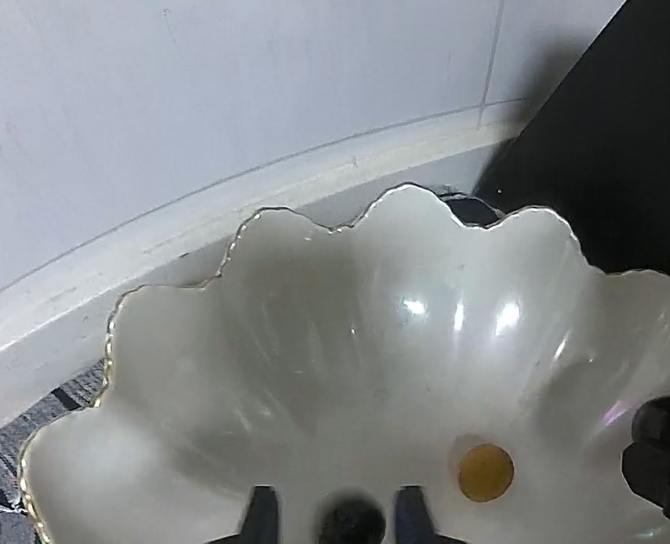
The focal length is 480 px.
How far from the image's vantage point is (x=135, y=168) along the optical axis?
0.194m

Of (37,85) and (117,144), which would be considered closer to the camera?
(37,85)

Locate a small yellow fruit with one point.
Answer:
[486,473]

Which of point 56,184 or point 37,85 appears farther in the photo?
point 56,184

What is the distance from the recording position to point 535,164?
24.2cm

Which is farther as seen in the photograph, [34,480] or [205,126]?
[205,126]

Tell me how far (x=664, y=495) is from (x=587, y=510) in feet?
0.259

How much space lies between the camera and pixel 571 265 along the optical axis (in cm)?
19.5

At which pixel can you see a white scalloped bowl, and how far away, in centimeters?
(396,204), 20.2 centimeters

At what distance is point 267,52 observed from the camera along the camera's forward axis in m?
0.193

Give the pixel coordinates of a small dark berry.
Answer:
[348, 529]

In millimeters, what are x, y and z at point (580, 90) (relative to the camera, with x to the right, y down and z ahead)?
(113, -92, 197)

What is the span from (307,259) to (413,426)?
83 mm

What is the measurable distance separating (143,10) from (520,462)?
23.4 cm

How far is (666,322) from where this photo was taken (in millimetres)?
172

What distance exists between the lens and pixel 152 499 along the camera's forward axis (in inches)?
5.96

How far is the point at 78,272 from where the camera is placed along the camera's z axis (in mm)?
202

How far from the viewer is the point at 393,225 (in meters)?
0.202

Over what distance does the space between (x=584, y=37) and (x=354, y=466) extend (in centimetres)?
32.1

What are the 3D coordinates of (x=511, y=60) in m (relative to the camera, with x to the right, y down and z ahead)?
(0.108, -0.138, 0.270)
